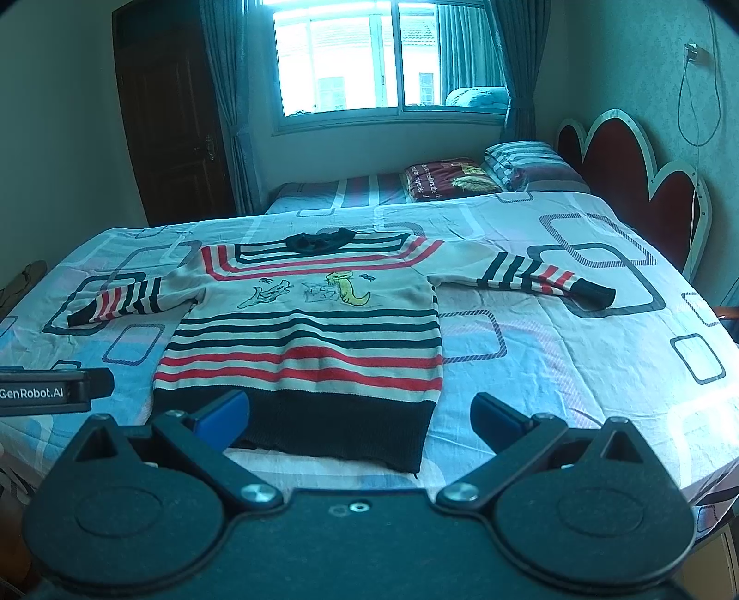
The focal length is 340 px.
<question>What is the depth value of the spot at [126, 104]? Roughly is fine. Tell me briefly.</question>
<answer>Along the camera's viewing axis, the spot at [126, 104] is 172 cm out.</answer>
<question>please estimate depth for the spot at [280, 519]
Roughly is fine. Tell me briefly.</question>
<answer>The z-distance from the camera to the spot at [280, 519] is 5 cm.</answer>
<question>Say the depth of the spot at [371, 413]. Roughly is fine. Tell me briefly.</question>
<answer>Looking through the camera, the spot at [371, 413] is about 37 cm away.</answer>
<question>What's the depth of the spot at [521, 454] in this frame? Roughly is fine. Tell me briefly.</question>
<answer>The distance between the lens and the spot at [521, 454] is 7 cm.</answer>
